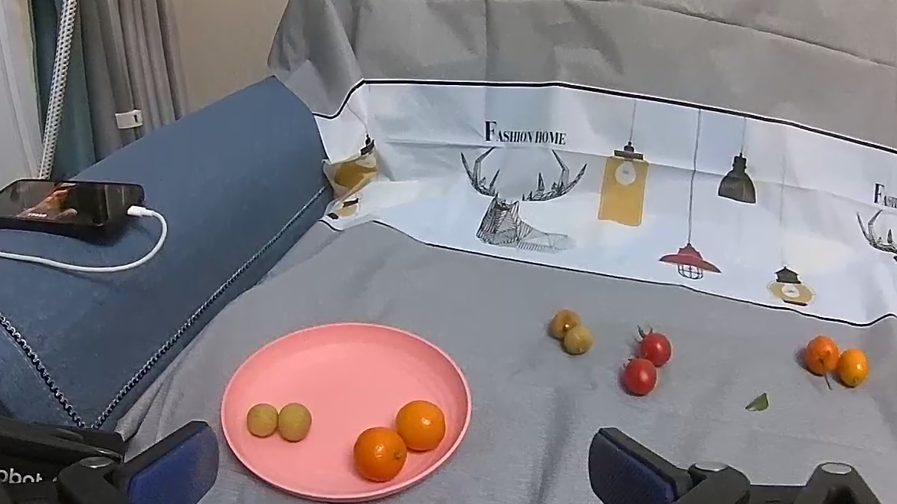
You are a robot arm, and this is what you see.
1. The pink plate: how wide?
approximately 200 mm
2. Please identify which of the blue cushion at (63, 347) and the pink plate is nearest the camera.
the blue cushion
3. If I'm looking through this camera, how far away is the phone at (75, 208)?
approximately 433 mm
